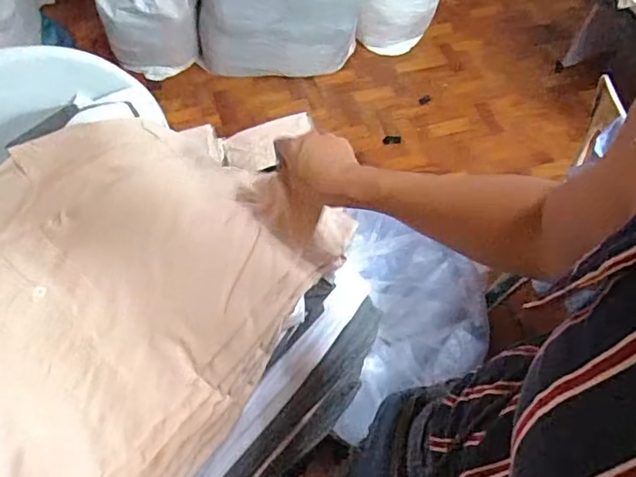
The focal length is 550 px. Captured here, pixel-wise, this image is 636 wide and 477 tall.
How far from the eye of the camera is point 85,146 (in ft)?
2.002

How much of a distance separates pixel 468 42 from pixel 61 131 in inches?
58.34

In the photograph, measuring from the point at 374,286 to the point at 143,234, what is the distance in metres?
0.666

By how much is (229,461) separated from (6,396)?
0.245m

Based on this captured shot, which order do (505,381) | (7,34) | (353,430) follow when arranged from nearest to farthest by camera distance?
1. (505,381)
2. (353,430)
3. (7,34)

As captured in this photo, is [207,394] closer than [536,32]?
Yes

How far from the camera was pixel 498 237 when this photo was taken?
419 mm

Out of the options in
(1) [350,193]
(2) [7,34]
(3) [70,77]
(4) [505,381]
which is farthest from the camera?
(2) [7,34]

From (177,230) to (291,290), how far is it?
13.6cm

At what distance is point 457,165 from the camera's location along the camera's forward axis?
5.116 ft

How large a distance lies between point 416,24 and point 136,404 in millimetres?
1479

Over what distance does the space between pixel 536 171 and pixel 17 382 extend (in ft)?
4.615

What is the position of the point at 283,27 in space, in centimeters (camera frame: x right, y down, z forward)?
(-9.2, -58.1, 145.6)

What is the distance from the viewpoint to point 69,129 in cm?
61.1

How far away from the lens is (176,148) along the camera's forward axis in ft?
2.090

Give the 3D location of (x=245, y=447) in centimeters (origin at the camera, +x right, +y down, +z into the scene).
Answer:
(-8.0, 23.3, 64.5)

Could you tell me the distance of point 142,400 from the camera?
1.811 ft

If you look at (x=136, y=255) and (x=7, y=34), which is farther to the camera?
(x=7, y=34)

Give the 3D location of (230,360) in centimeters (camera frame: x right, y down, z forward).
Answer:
(-8.5, 11.8, 55.9)

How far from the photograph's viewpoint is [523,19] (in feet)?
5.882

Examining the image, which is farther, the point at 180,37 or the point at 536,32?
the point at 536,32

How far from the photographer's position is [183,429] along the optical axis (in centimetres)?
54.9

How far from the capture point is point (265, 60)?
62.03 inches
